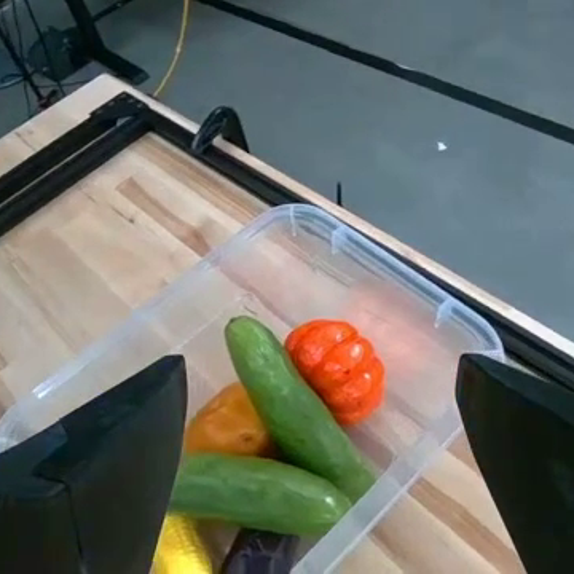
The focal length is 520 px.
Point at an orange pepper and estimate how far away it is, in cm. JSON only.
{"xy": [334, 357], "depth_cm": 37.0}
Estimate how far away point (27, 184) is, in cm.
65.5
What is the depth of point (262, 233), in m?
0.357
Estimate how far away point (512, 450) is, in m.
0.086
